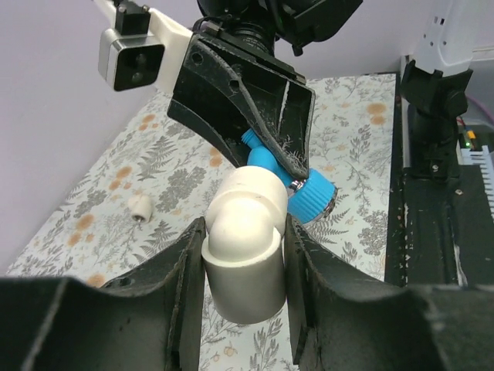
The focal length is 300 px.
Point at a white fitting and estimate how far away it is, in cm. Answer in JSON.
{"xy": [245, 216], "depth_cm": 12.1}
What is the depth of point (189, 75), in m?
0.229
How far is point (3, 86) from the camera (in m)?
0.593
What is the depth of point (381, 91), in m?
0.675
